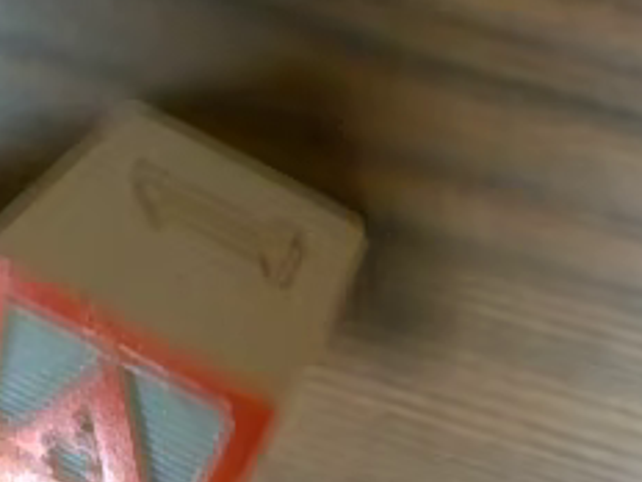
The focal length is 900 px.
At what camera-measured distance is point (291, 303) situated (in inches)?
3.53

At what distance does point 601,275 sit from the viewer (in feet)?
0.318

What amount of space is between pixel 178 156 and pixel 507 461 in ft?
0.187

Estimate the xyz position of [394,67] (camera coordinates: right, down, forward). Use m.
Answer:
(0.007, -0.017, 0.092)

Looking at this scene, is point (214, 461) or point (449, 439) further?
point (449, 439)

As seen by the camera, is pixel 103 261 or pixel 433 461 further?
pixel 433 461

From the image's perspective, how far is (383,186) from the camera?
9.9 centimetres

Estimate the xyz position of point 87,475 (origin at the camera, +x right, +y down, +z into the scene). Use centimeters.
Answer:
(-2.4, 2.4, 9.0)

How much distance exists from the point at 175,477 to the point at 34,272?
24 mm

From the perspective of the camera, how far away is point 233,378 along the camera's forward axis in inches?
3.16

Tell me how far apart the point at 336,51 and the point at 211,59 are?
0.014m

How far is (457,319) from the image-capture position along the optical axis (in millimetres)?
105

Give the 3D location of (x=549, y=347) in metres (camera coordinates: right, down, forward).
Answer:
(0.027, 0.013, 0.104)

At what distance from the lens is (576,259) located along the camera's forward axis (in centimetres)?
9.7

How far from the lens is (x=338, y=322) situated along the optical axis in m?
0.110

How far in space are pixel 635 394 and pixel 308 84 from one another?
0.052 meters

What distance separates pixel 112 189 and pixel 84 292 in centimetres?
1.5

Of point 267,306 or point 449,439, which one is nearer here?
point 267,306

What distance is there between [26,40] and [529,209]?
0.058m

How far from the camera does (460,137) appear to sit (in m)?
0.094

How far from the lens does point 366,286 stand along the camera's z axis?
4.19 inches
